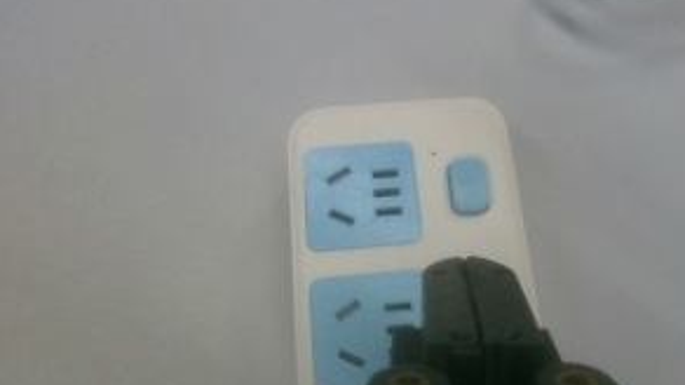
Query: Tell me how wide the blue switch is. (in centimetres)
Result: About 1.2 centimeters.
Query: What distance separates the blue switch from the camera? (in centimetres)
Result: About 15.9 centimeters.
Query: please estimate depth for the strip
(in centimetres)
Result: About 16.4 centimeters.
